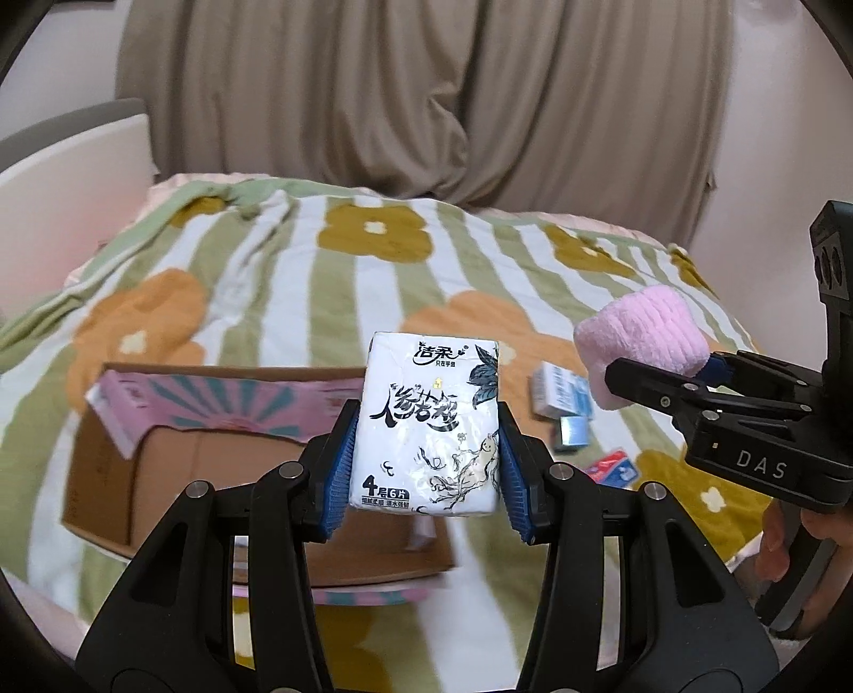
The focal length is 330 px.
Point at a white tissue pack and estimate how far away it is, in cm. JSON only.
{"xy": [425, 456], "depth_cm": 9.5}
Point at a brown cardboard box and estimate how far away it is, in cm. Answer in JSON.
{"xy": [374, 537], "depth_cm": 24.5}
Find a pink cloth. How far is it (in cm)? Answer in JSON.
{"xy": [650, 325], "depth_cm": 13.5}
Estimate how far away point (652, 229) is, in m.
1.108
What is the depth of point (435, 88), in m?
0.727
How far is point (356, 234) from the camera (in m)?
0.671
